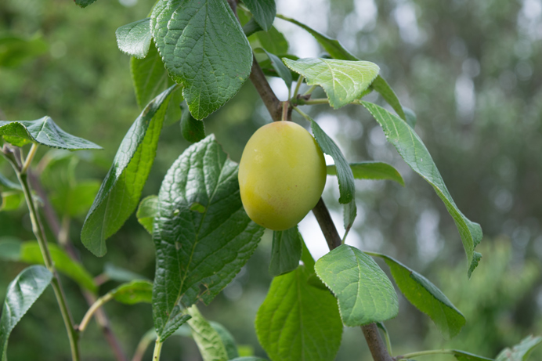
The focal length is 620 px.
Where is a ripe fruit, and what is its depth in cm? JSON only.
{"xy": [281, 175], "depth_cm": 21.9}
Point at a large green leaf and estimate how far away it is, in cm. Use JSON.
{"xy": [198, 230], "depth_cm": 24.9}
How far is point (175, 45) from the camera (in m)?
0.20
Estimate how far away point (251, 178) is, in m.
0.22
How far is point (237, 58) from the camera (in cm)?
20.8
